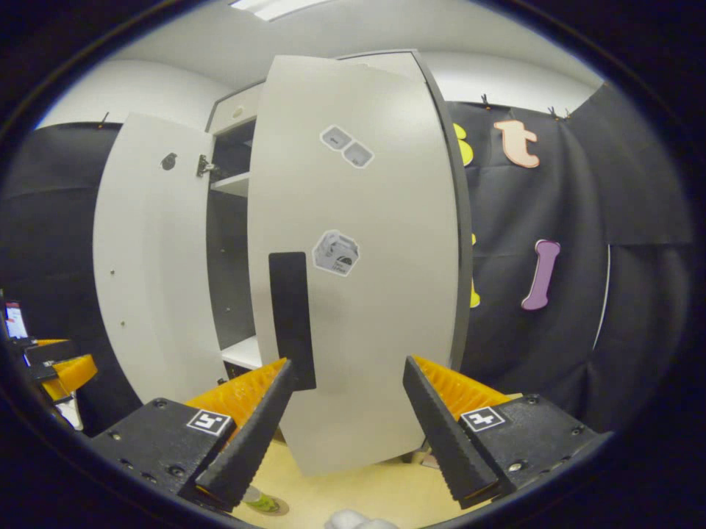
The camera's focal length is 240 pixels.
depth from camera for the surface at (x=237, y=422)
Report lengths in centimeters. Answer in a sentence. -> The camera sees the surface at (x=237, y=422) at a depth of 6.7 cm.
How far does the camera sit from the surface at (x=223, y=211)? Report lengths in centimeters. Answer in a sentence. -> In camera coordinates, the surface at (x=223, y=211) has a depth of 48.7 cm.
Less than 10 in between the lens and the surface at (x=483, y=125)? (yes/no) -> No
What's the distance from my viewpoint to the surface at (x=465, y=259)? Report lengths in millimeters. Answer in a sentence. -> Looking through the camera, the surface at (x=465, y=259) is about 268 mm away.
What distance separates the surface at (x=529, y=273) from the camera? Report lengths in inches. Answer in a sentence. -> In this image, the depth of the surface at (x=529, y=273) is roughly 27.6 in.
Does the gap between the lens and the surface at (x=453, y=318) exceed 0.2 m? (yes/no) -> Yes
